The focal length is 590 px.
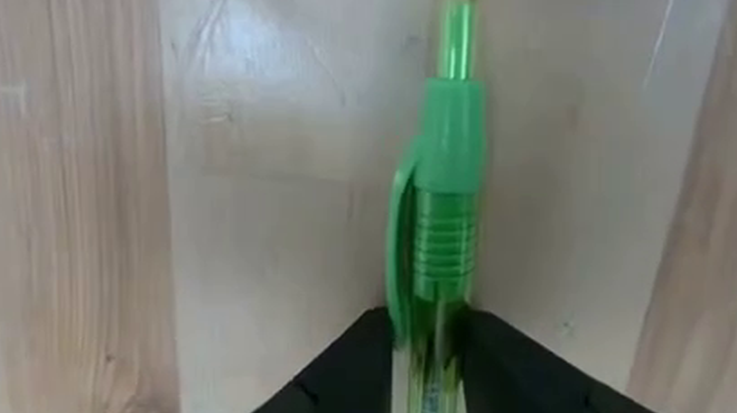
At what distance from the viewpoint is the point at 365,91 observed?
0.084 metres

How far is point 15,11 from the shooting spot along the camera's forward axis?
0.281ft

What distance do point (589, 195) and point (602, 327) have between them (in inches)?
0.87

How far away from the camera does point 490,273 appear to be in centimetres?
9.0

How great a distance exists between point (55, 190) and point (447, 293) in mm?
64

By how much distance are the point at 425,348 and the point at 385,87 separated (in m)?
0.041

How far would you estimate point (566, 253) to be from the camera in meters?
0.088

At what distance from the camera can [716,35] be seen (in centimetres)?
7.7

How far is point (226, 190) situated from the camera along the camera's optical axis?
91 millimetres

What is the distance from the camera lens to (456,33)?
0.080 m

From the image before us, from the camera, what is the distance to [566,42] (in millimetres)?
79

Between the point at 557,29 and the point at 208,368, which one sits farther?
the point at 208,368

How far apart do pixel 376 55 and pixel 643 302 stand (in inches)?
2.18

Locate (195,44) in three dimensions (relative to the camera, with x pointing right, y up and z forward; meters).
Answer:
(-0.024, 0.023, 0.084)

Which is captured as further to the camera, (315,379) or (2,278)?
(2,278)

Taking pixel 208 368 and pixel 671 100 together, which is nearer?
pixel 671 100

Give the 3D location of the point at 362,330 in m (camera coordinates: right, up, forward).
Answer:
(-0.001, -0.020, 0.092)

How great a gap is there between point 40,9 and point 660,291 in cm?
10.1

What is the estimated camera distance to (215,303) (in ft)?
0.318

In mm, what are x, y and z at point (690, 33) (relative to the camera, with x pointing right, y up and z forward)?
(43, 23, 77)

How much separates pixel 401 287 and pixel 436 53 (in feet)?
0.117
